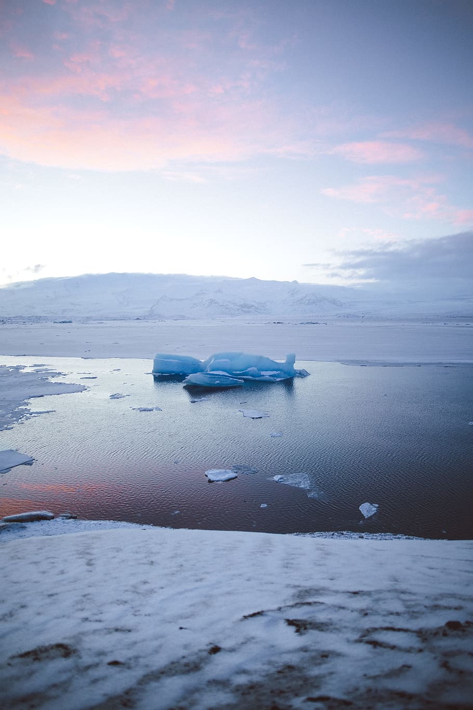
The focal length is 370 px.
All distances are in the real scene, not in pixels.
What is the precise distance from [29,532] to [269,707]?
2.93 meters

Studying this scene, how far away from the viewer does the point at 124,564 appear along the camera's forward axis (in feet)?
8.54

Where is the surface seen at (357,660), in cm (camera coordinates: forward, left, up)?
(148, -49, -124)

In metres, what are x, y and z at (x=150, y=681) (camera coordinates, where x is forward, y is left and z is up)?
(1.50, 0.35, -1.34)

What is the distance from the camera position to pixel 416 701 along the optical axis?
1215 mm

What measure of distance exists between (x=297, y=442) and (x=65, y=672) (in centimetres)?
455

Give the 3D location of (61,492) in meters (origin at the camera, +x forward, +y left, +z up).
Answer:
(4.20, 2.02, -1.59)

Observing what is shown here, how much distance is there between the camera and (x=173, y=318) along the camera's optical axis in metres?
68.4

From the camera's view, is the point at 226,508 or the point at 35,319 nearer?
the point at 226,508

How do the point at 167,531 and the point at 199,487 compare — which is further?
the point at 199,487

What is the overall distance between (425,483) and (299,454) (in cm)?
164

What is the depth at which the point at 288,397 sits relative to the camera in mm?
8914

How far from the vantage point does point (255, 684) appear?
143cm

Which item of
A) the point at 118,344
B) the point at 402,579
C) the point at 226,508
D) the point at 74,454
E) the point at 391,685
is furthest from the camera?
the point at 118,344

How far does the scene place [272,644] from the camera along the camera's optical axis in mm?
1651

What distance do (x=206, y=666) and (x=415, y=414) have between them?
6.72 metres

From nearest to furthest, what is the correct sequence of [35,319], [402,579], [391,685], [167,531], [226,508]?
[391,685]
[402,579]
[167,531]
[226,508]
[35,319]

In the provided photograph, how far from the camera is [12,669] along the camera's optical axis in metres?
1.58

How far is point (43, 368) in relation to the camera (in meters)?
12.9

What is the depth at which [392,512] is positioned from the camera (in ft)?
12.4

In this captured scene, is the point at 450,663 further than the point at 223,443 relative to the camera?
No

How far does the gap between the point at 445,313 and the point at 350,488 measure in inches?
2711

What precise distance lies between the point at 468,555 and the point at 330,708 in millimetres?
1885
